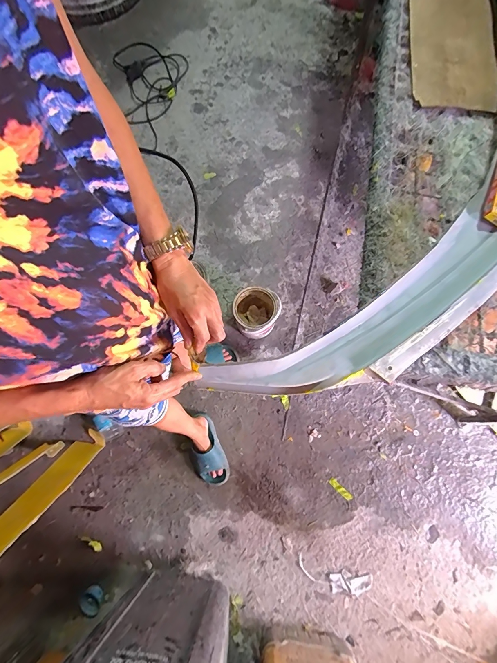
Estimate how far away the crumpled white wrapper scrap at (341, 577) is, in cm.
114.7
